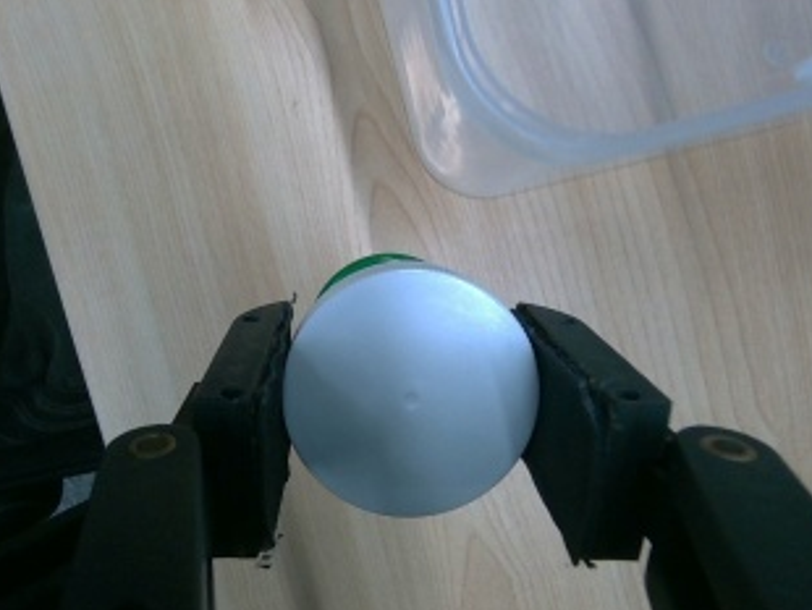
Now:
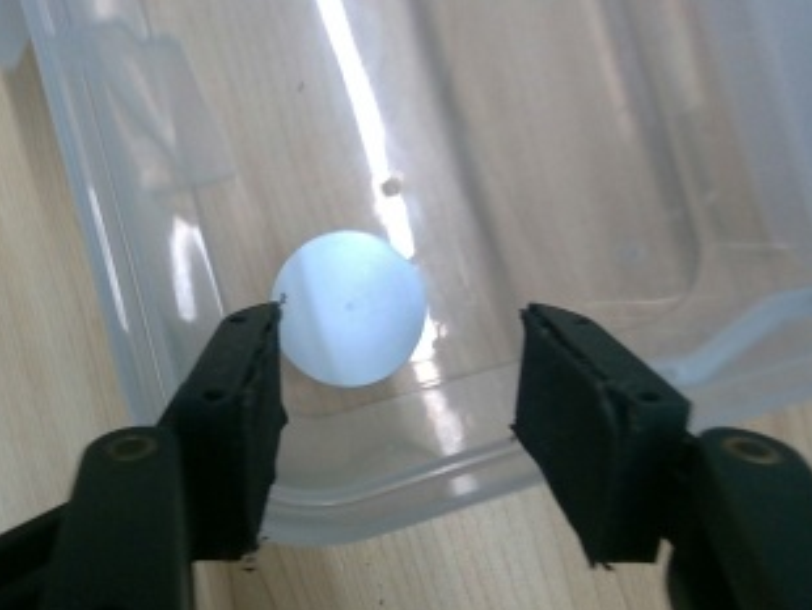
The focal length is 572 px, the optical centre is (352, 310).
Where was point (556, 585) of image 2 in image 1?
[688, 349]
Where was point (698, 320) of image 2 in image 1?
out of view
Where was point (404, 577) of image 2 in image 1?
hidden
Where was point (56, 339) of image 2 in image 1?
[256, 115]
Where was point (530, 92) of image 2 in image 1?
out of view
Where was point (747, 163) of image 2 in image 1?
out of view
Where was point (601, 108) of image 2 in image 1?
out of view
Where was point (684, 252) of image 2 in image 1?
out of view
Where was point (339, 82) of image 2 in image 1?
out of view
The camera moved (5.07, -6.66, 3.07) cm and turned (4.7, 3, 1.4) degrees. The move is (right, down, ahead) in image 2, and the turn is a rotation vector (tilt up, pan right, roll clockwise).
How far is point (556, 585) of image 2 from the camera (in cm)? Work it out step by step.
Same point in image 1: (688, 349)
Lens distortion: small
With the camera's turn undone = (688, 349) rotated by (-4.7, -3, -1.4) degrees = (653, 387)
Parallax in y = 387 - 585 = -198 px
Pixels from centre = 387 - 310 = 77 px
Depth = (focal length * move down - pixels from centre * move ahead) / parallax = (572 * (-6.66) - 77 * 3.07) / (-198) = (-3809.52 - 236.39) / (-198) = -4045.91 / (-198) = 20.4 cm
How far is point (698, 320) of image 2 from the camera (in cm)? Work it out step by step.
Same point in image 1: out of view, so can't triangulate
Depth: about 21.0 cm
